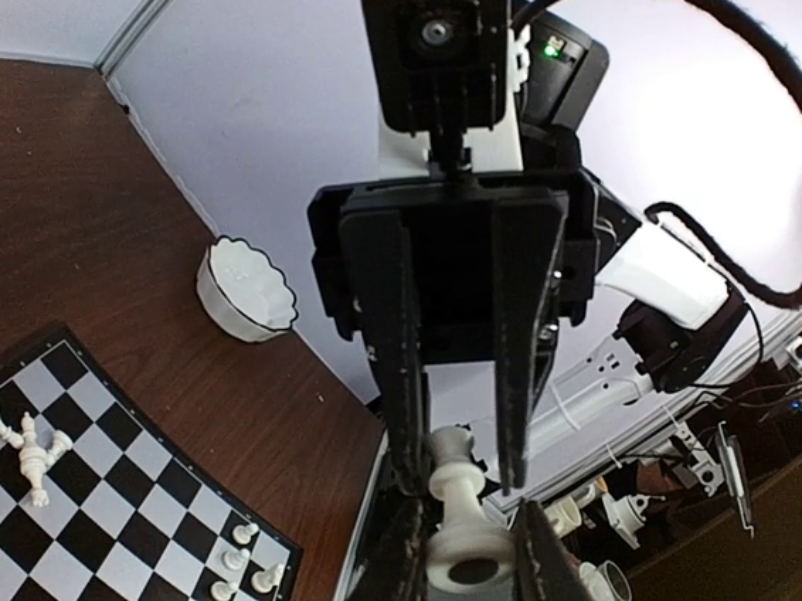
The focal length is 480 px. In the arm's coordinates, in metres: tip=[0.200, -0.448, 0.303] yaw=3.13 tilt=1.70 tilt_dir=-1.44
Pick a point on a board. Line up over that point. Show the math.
Board: at (136, 523)
Where the gripper would land: (471, 521)
Offset right in the image ≈ -0.035 m
Offset up in the image ≈ 0.118 m
Image right, in the arm's axes = (cos(yaw), sin(yaw)) = (cos(3.13), sin(3.13)) = (-1.000, 0.012)
Image up, in the arm's axes = (-sin(yaw), cos(yaw)) = (-0.012, -1.000)
Move = offset right × image right + offset up × image up = -0.035 × (-1.000, 0.012) + 0.118 × (-0.012, -1.000) = (0.034, -0.118) m
Goal = tip + move = (0.200, -0.448) + (0.034, -0.118) = (0.234, -0.566) m
Distance to move = √(0.034² + (-0.118)²) = 0.123 m
Lined up before moving (within 0.02 m)? 0.123 ≥ 0.02, so no
